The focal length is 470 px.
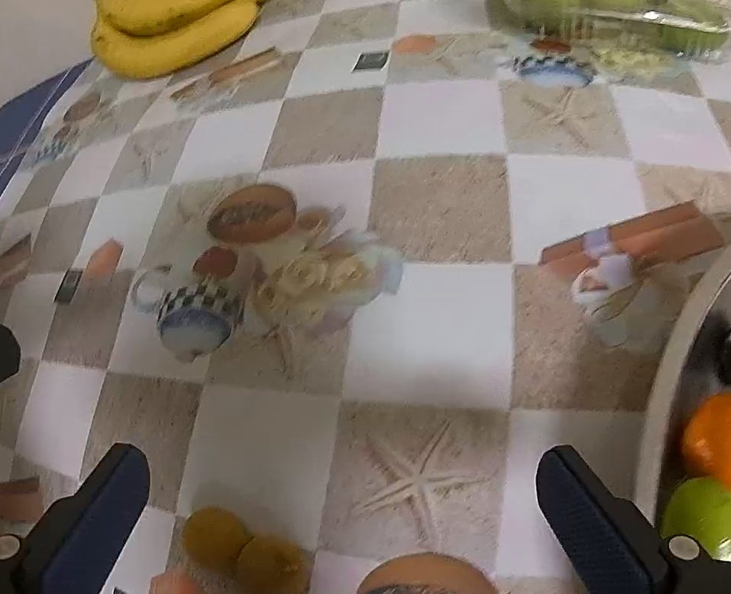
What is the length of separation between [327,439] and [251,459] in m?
0.03

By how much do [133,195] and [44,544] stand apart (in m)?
0.27

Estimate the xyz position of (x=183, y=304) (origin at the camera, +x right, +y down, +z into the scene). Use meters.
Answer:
(-0.092, 0.003, 0.224)

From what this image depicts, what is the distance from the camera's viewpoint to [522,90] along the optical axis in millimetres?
234

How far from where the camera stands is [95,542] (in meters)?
0.07

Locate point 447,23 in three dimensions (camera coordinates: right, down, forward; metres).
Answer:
(0.060, -0.192, 0.284)

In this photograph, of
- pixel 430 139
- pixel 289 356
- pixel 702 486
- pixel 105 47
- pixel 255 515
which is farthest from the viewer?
pixel 105 47

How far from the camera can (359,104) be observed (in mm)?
258

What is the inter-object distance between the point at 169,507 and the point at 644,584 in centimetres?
18.4

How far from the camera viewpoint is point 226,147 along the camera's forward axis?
0.27 m

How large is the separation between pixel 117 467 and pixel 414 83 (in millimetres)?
250

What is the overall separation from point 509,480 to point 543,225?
0.11m

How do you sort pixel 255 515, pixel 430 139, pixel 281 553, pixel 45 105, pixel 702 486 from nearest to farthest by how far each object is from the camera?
pixel 702 486
pixel 281 553
pixel 255 515
pixel 430 139
pixel 45 105

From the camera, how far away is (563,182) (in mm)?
201

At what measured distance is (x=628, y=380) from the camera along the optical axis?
157mm

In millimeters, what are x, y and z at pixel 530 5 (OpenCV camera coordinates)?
(106, -184, 239)

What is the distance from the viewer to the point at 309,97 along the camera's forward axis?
273mm

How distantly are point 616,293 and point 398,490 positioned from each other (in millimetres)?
117

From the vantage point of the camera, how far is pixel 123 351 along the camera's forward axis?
22.1cm

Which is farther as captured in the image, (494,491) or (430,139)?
(430,139)

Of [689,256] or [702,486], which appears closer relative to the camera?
[702,486]

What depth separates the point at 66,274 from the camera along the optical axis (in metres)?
0.26

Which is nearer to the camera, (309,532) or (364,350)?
(309,532)
